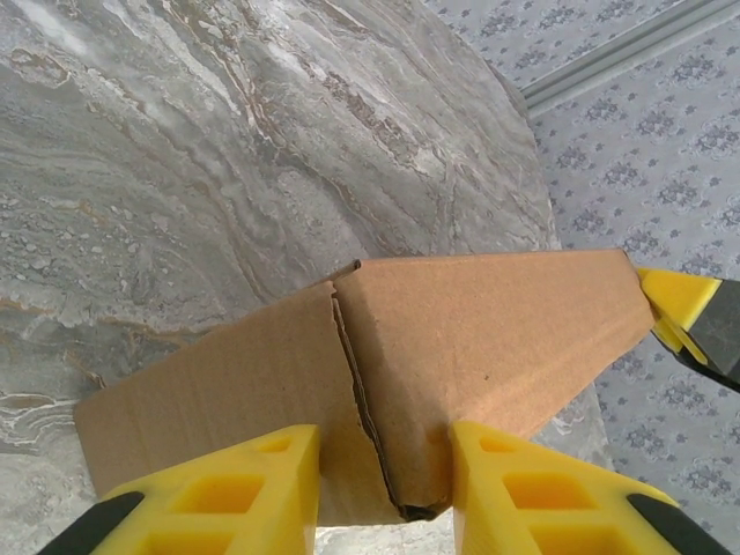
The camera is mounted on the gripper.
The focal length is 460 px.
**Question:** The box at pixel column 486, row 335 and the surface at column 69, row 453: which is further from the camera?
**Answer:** That's the surface at column 69, row 453.

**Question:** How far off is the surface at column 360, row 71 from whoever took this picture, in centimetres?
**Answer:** Depth: 40.7 cm.

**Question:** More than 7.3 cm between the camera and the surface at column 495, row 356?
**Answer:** yes

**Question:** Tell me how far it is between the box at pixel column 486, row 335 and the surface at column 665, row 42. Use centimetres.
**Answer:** Looks like 78.9 cm.

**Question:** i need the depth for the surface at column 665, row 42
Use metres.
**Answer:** I'd estimate 0.683 m.

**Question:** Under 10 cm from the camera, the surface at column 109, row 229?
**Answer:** no

